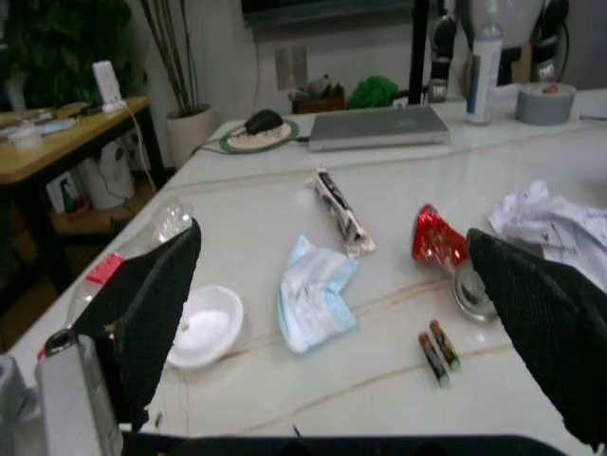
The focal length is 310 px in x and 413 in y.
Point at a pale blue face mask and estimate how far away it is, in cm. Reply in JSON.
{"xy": [313, 311], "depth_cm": 33.9}
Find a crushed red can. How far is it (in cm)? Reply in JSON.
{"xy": [437, 244], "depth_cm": 36.4}
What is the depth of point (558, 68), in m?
0.953
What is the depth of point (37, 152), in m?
1.087
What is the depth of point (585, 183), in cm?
48.2
